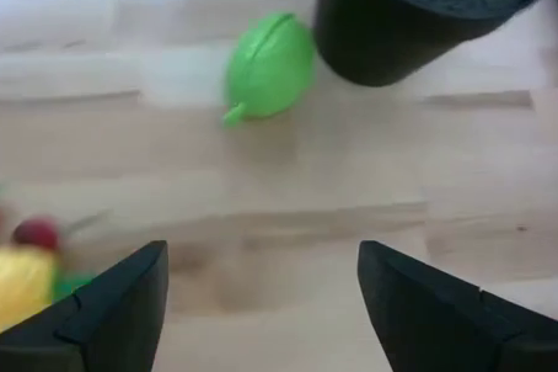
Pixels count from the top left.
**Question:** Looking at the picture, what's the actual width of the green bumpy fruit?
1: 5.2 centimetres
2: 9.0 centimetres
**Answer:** 1

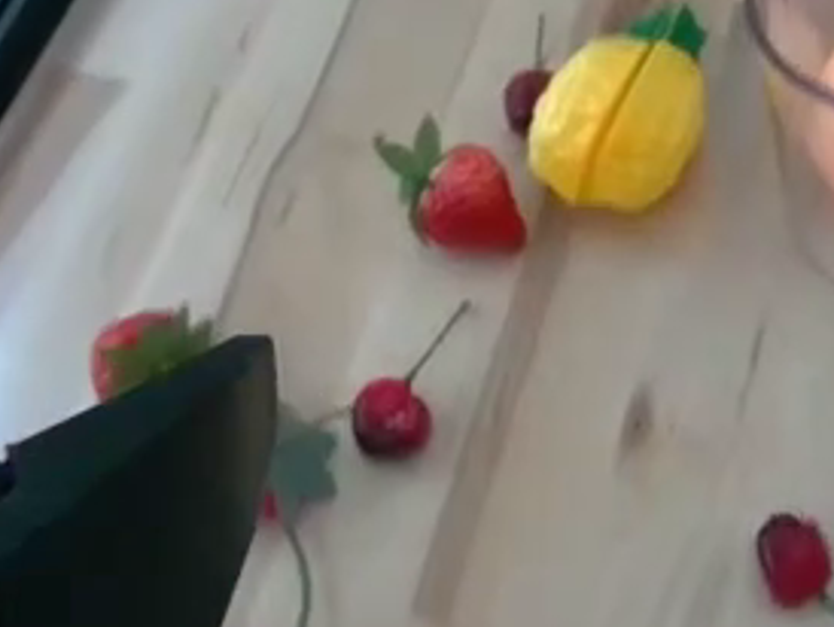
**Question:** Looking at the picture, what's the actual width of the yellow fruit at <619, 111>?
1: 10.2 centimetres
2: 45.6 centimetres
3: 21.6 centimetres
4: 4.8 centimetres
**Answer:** 4

